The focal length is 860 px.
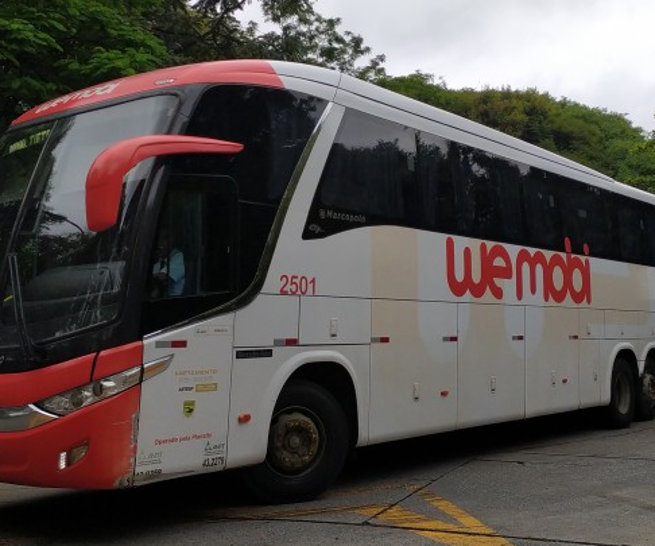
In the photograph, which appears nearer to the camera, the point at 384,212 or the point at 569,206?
the point at 384,212

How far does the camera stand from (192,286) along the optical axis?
6337 mm

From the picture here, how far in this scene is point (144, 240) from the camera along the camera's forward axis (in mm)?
5999

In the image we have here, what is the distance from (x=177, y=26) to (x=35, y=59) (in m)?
6.34

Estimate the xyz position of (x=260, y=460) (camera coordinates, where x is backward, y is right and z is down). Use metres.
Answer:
(-6.75, -0.52, 1.46)

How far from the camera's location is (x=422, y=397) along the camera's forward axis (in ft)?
28.5

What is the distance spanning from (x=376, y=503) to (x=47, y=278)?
3.36 metres

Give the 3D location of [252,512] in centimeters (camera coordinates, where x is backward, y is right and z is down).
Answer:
(-689, -60, 191)

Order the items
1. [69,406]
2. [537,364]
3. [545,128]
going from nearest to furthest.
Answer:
[69,406] → [537,364] → [545,128]

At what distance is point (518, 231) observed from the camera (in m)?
10.5

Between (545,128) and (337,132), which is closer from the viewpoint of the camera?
(337,132)

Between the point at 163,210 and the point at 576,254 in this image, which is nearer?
the point at 163,210

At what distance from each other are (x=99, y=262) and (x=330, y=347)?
235 cm

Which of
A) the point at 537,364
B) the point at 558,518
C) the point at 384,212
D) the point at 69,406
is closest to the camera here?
the point at 69,406

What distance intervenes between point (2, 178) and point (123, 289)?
6.28 feet

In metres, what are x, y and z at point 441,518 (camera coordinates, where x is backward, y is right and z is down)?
(-6.80, 0.88, 1.91)

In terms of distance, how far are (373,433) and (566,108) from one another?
67.3m

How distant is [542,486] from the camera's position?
27.1 feet

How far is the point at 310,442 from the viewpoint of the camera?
7301 millimetres

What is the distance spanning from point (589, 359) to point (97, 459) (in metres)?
8.26

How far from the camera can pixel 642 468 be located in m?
9.28

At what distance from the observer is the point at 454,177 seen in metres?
9.37

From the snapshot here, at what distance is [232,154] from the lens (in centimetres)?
665
